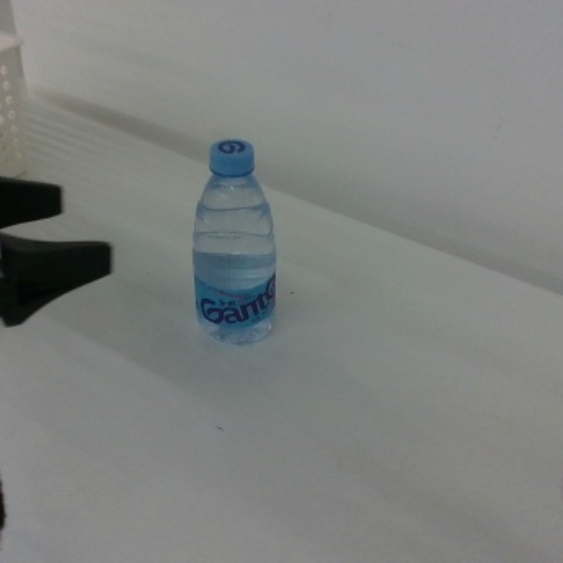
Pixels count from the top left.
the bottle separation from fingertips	43cm.
